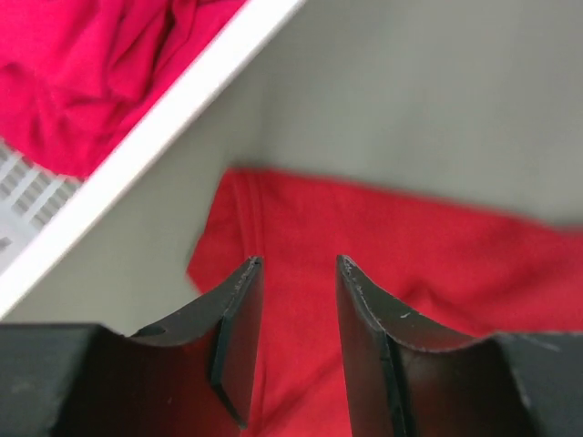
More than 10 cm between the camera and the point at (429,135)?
Yes
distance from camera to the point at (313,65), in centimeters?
23.4 cm
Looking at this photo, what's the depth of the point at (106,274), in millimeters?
272 mm
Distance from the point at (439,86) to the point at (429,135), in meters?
0.032 m
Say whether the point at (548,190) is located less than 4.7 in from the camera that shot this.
No
